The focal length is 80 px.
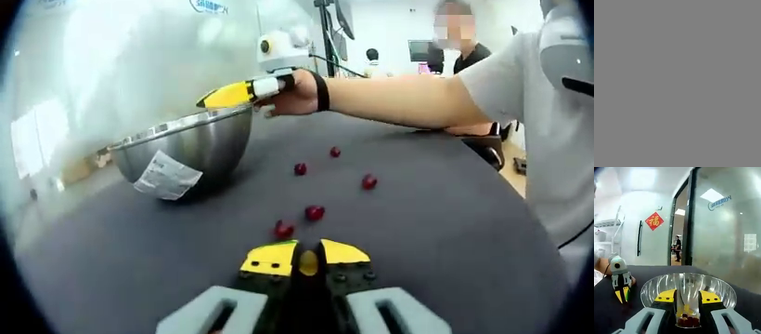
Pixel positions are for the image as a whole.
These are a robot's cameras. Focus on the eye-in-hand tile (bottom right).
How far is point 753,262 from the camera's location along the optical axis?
0.782 ft

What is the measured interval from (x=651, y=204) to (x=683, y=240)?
4.944 ft

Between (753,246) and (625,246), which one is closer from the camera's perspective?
(753,246)

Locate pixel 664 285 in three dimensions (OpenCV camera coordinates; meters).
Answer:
(-0.037, 0.096, 0.196)

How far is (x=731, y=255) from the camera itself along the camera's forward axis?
1.210ft

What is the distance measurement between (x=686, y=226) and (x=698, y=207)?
258 millimetres

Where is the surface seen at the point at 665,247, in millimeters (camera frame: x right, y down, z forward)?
(-284, -72, 1776)

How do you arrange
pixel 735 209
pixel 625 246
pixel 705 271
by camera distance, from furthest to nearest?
pixel 625 246 > pixel 705 271 > pixel 735 209

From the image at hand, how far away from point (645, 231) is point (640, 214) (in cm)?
47.9

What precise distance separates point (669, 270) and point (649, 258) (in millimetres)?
1305

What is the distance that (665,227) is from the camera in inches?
69.18

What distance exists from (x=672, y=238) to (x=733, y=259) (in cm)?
156.8

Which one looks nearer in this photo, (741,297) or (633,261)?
(741,297)

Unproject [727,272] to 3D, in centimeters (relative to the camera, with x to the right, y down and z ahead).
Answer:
(30.4, 13.6, 39.0)

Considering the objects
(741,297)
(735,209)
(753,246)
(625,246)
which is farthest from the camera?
(625,246)

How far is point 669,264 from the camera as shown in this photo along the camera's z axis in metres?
1.81

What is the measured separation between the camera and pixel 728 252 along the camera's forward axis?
1.307ft

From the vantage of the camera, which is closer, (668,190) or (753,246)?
(753,246)

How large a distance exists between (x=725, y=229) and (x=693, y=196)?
697mm

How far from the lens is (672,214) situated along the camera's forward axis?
1758 mm

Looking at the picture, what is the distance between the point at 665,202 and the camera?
172.9 centimetres

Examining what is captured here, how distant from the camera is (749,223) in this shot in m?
0.25

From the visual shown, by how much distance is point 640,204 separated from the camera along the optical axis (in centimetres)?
161.5
